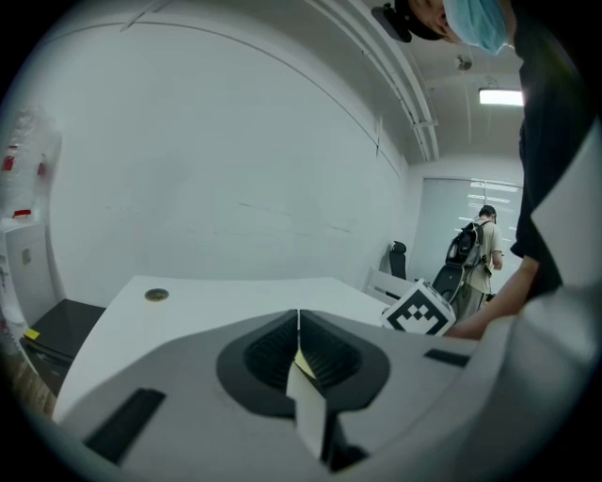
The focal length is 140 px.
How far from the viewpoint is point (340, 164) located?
103.9cm

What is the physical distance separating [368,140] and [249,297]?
5.633 ft

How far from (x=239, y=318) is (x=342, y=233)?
106.3cm

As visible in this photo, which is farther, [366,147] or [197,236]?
[366,147]

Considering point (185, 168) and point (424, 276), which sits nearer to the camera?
point (185, 168)

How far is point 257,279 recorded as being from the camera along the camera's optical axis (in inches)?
31.78

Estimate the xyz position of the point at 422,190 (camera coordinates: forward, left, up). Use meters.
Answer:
(1.939, -2.107, 0.876)

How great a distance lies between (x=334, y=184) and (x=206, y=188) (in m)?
0.863

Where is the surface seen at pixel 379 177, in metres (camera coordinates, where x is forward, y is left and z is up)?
(1.448, -0.912, 0.742)

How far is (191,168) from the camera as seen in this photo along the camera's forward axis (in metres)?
0.509

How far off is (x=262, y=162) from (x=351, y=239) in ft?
3.258

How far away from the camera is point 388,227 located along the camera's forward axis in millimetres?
1764

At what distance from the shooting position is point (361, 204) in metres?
1.297

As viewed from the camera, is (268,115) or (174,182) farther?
(268,115)

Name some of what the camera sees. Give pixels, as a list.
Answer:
- backpack [474,248]

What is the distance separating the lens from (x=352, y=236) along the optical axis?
4.238ft

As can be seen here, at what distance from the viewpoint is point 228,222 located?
66.2 centimetres

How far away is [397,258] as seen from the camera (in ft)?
5.871
